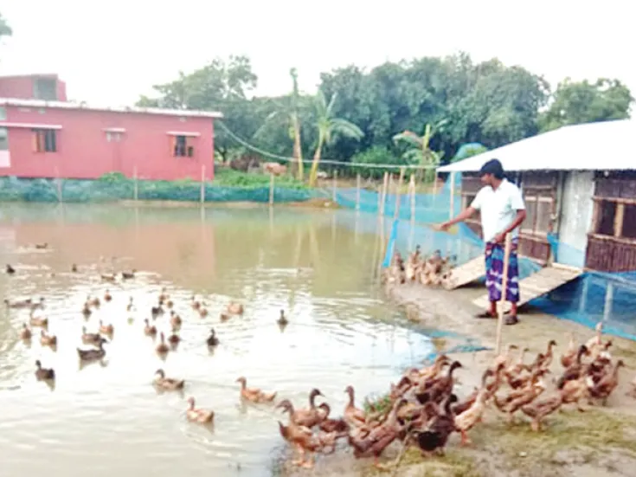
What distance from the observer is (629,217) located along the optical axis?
38.7ft

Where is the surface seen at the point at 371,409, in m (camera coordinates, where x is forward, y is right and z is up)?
(6.64, 0.64, -2.05)

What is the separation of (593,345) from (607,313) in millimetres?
2591

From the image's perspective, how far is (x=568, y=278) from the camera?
10.6 meters

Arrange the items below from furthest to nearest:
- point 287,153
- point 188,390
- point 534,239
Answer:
point 287,153, point 534,239, point 188,390

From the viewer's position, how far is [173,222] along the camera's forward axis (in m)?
26.8

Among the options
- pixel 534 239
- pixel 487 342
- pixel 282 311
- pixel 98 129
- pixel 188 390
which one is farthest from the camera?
pixel 98 129

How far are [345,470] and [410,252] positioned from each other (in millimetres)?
11642

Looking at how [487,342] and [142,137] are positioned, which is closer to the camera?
[487,342]

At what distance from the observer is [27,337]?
30.8 ft

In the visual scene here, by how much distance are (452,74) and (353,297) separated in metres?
33.6

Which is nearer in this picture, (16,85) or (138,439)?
(138,439)

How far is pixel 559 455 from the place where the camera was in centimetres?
516

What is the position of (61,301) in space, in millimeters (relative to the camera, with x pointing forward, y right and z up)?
(12127, -5718, -1404)

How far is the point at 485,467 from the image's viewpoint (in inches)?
200

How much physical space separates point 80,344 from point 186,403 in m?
3.25

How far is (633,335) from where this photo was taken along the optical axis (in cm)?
876

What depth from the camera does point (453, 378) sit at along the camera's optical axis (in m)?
6.73

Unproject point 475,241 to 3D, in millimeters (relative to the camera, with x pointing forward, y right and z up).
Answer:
(15854, 4504, -97)

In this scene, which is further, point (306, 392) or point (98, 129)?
point (98, 129)

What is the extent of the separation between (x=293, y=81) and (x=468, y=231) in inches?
945

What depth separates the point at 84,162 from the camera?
36001mm

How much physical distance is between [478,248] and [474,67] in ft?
104
